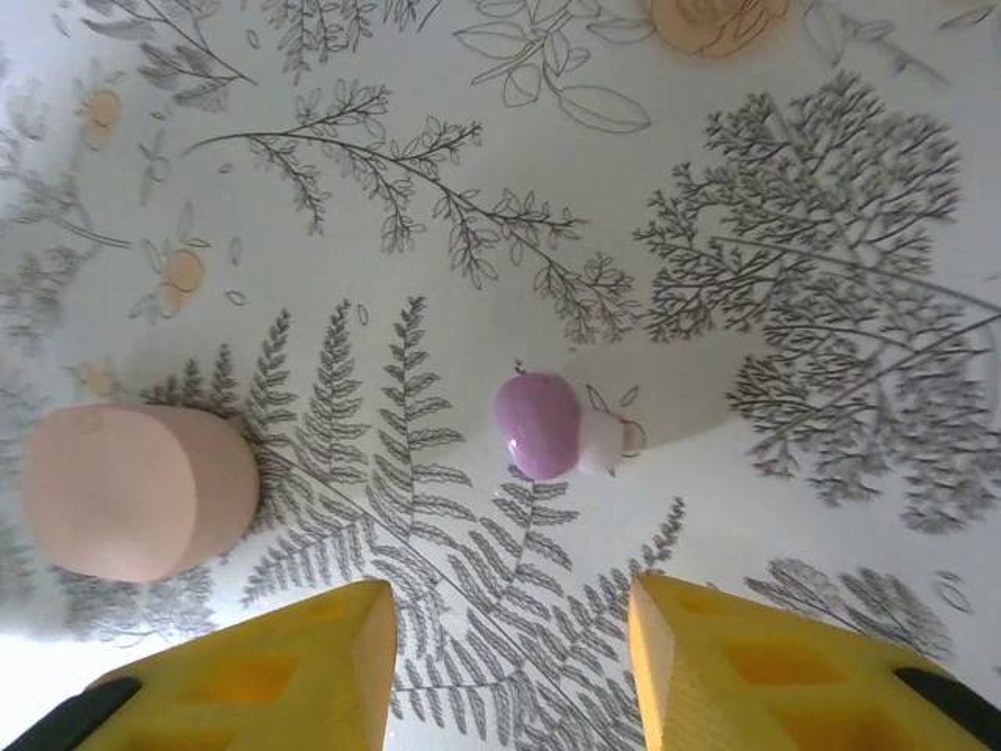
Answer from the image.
What are the camera-frame x, y, z coordinates of the small purple bean-shaped earbud, in inches? The axes are x right, y down, z forward.
(0.3, 0.4, 4.7)

Give the 3D coordinates of the pale pink egg-shaped pebble relative to the camera origin, in inches, with the axis convention x right, y down, z forward.
(-3.3, 1.0, 5.4)

